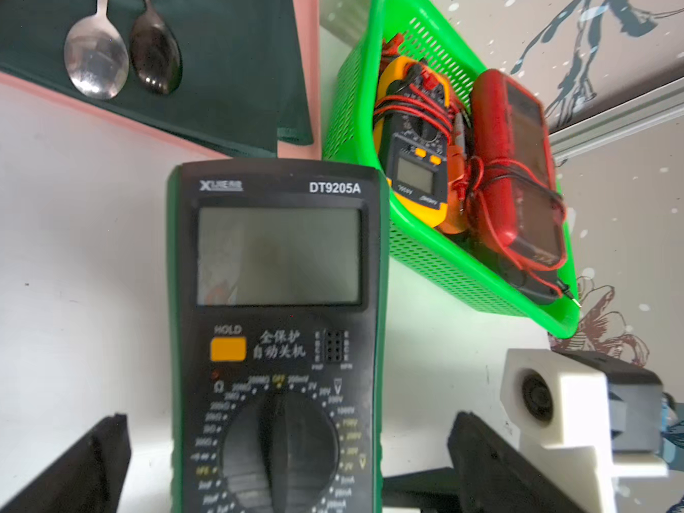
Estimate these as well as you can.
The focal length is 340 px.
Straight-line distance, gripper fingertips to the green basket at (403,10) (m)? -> 0.381 m
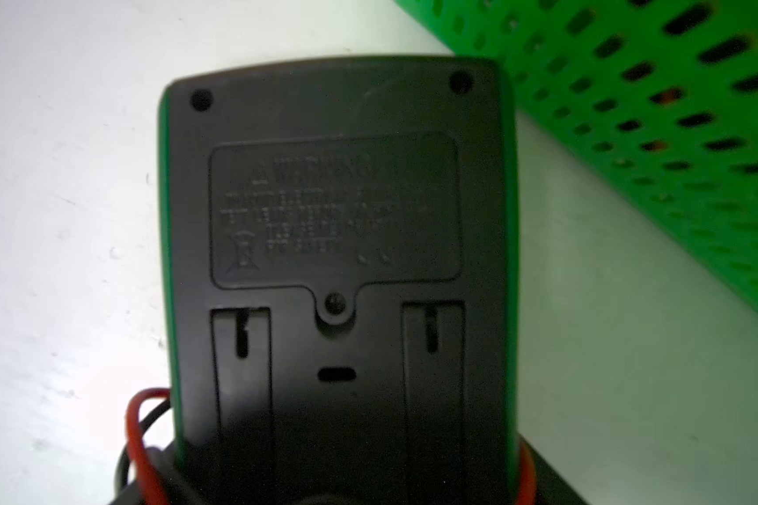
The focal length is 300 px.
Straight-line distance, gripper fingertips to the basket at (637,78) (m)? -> 0.113 m
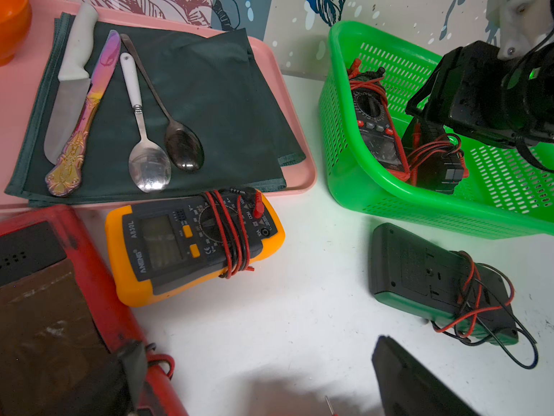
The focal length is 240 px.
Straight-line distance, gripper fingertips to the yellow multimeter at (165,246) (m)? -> 0.114 m
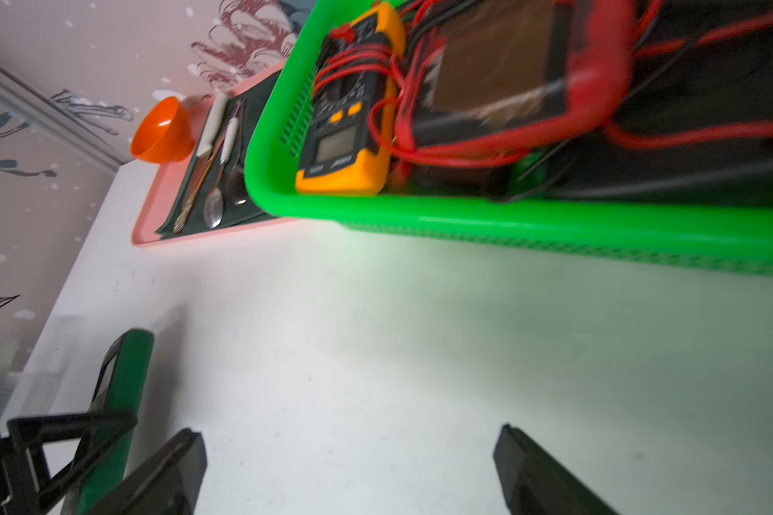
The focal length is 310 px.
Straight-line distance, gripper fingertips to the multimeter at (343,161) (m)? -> 0.164 m
